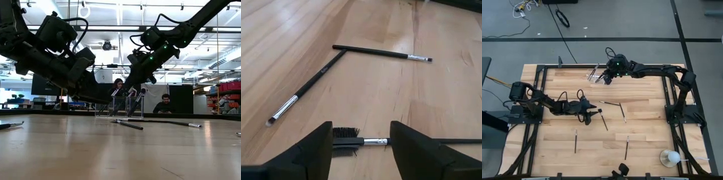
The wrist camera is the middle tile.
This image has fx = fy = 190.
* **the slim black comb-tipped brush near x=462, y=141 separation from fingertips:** 12.2 cm
